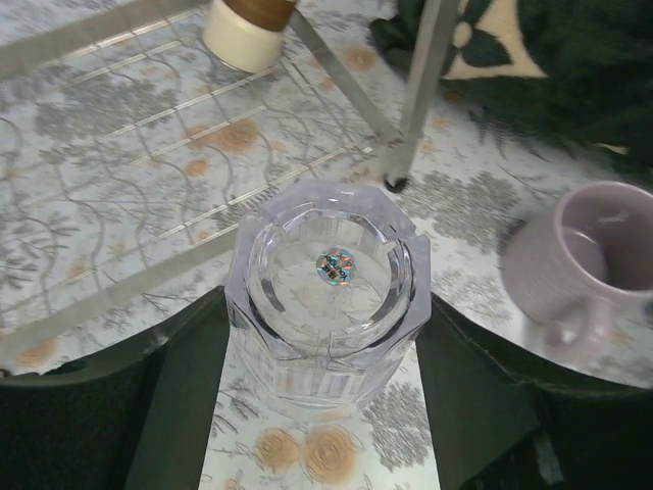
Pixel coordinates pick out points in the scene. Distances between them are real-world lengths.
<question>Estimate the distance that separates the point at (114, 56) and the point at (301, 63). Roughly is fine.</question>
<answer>Around 9 inches.</answer>
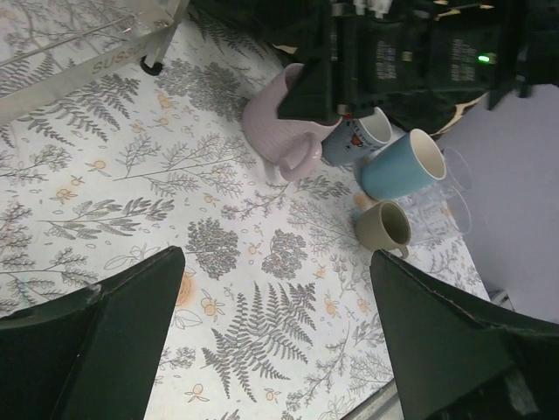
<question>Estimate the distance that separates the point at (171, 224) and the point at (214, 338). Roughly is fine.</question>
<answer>Around 4 inches.</answer>
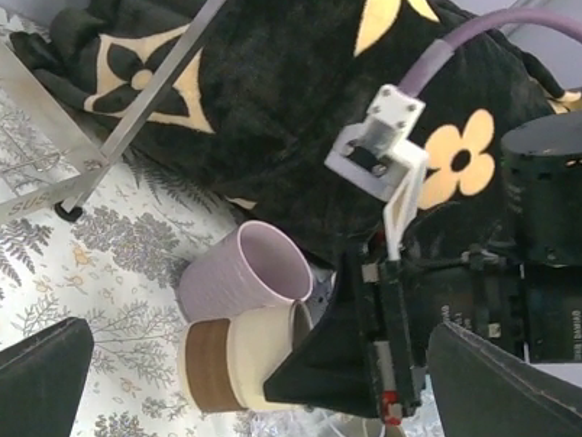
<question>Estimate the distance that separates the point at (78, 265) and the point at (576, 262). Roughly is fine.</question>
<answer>Around 14 inches.</answer>
